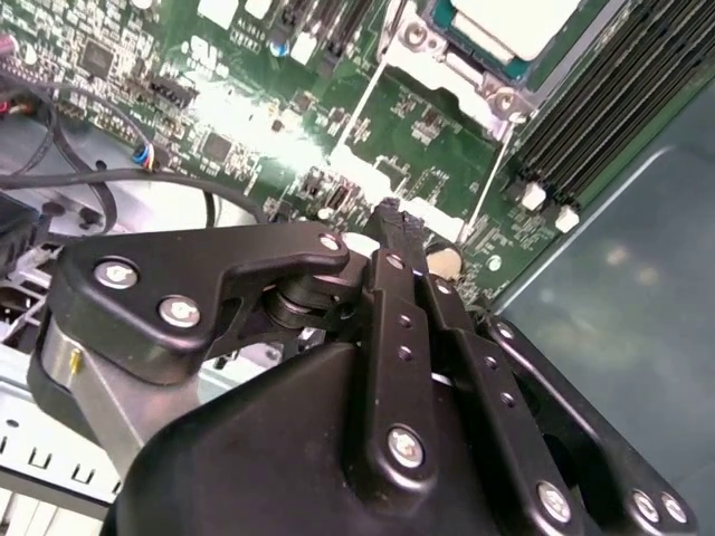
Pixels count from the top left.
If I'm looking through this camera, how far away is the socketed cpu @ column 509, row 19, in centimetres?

16.6 cm or so.

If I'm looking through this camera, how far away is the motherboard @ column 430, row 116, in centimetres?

19.2 cm or so.

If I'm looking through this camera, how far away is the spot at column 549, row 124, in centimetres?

19.0 cm or so.

